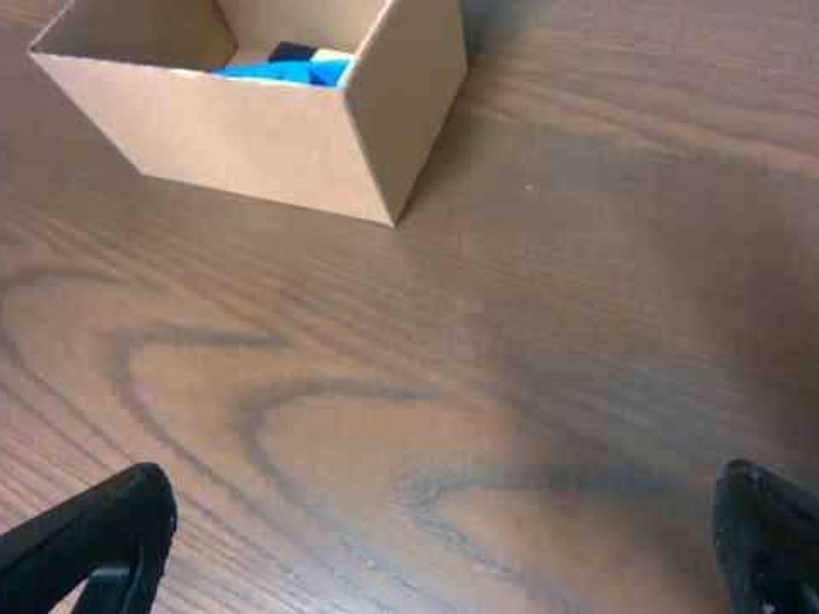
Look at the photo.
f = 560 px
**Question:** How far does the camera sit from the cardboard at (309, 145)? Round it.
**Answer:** The image puts the cardboard at (309, 145) at a depth of 28 cm.

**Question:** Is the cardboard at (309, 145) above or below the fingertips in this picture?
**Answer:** In the picture, the cardboard at (309, 145) is above the fingertips.

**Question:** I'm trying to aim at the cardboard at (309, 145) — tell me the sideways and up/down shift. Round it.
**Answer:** You point straight at the cardboard at (309, 145) after moving 7 cm to the left and 3 cm up.

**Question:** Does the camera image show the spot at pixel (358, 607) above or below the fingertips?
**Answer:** The spot at pixel (358, 607) appears below the fingertips in the camera image.

